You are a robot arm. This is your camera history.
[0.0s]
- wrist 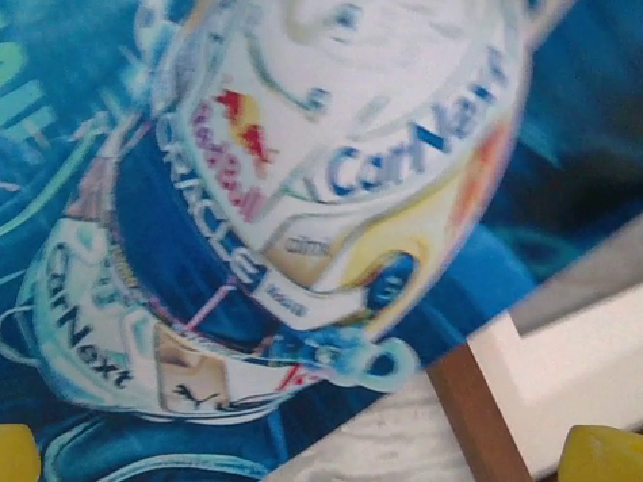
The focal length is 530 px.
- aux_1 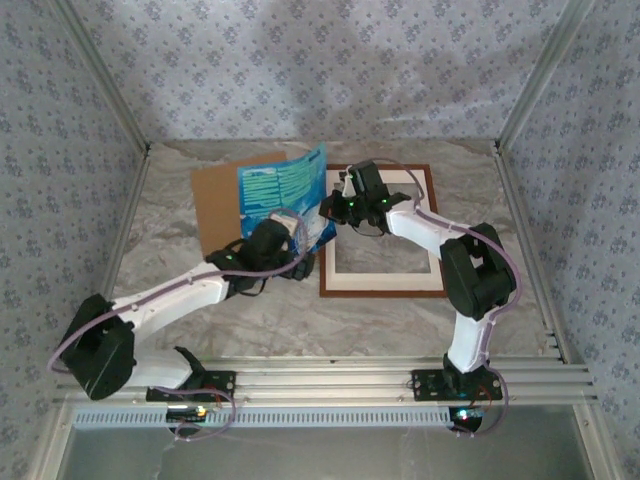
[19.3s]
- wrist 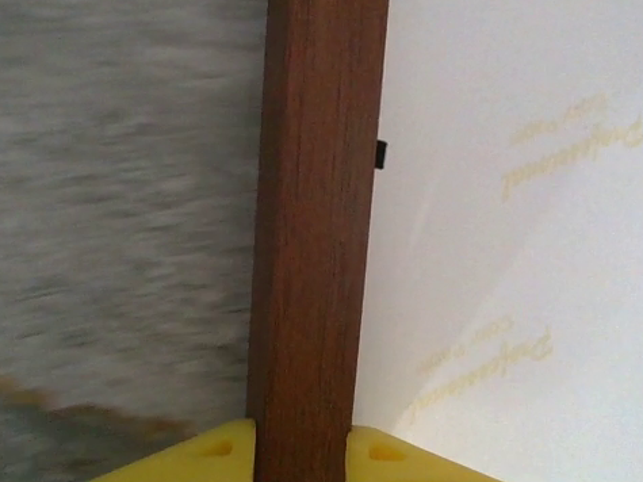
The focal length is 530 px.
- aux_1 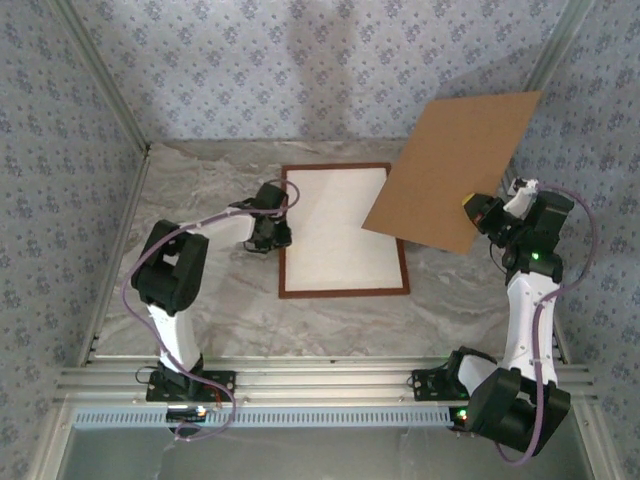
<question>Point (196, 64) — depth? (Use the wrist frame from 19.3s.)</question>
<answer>Around 85 mm</answer>
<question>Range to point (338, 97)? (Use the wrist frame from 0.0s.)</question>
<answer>Around 141 mm</answer>
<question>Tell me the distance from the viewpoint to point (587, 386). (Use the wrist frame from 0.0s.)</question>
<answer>Around 225 mm</answer>
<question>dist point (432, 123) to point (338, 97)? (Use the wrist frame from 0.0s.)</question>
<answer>Around 26 mm</answer>
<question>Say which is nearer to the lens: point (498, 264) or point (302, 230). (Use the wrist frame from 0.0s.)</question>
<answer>Point (498, 264)</answer>
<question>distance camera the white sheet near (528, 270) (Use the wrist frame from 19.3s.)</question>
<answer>Around 108 mm</answer>
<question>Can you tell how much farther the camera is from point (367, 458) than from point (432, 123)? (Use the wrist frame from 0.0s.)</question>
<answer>Around 70 mm</answer>
